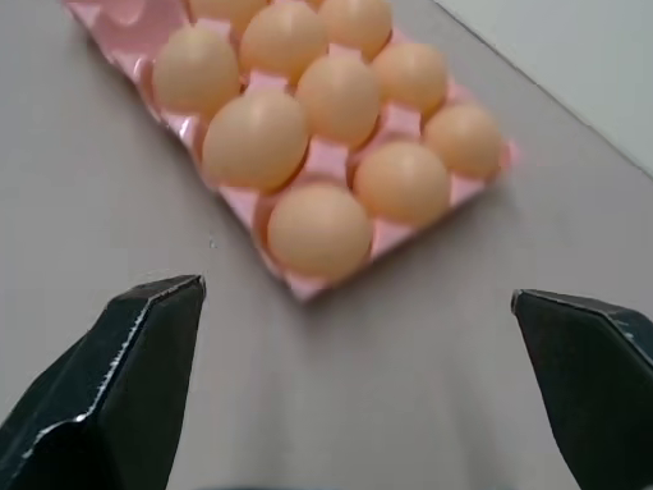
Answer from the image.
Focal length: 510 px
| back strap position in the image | can't see any back strap |
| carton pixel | <308, 168> |
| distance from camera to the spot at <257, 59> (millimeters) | 235 |
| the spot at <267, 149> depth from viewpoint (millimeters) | 201 |
